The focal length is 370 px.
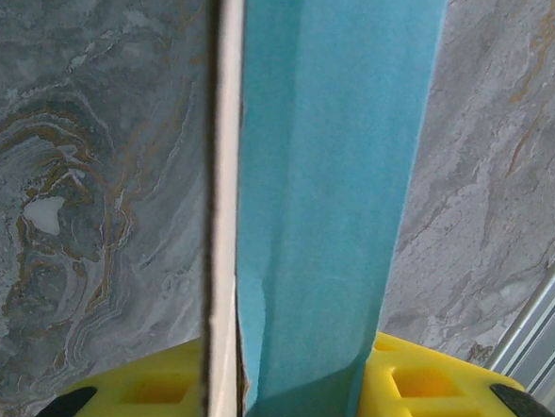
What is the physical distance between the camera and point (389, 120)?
0.054 metres

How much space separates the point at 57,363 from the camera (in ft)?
0.725

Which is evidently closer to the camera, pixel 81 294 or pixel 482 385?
pixel 482 385

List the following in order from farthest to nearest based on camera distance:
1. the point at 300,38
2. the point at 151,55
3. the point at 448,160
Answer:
the point at 448,160
the point at 151,55
the point at 300,38

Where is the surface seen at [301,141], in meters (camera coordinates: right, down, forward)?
(0.004, -0.010, 0.055)

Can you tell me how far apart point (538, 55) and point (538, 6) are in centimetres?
2.2

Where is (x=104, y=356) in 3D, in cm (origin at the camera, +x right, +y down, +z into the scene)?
(-10.4, 8.9, 22.2)

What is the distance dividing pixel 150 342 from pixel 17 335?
0.240 ft

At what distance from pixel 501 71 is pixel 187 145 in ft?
0.525

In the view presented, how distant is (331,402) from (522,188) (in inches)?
7.67

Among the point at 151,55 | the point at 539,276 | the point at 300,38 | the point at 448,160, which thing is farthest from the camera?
the point at 539,276

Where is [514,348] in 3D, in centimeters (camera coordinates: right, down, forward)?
(16.6, 9.8, 25.4)

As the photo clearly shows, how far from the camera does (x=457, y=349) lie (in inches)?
9.79

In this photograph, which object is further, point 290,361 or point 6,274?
point 6,274

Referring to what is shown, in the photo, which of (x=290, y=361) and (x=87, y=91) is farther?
(x=87, y=91)

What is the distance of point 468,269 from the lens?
224 millimetres

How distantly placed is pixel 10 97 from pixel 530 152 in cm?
26.1

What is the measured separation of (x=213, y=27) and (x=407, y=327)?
20.6 cm

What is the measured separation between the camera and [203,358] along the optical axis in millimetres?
74

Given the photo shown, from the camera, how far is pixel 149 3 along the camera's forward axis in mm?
156

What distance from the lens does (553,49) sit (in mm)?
179

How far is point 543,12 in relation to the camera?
17.2cm

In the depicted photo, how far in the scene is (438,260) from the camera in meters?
0.220
